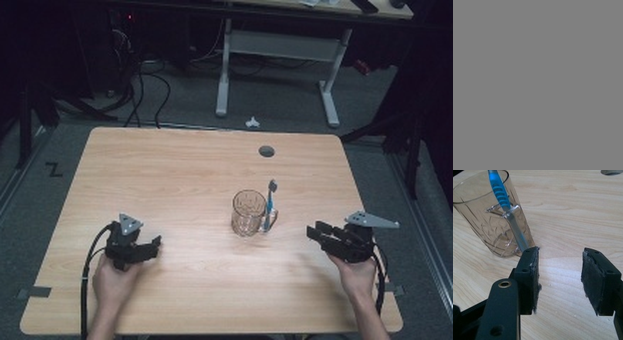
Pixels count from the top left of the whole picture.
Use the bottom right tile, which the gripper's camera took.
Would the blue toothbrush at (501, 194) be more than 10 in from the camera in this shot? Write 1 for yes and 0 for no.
0
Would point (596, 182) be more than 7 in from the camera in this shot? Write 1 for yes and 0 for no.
1
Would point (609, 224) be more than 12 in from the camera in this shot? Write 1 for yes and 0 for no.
0
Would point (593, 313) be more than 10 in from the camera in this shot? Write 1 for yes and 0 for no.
0
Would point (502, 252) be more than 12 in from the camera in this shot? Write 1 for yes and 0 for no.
0
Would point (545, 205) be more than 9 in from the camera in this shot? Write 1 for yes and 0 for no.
1
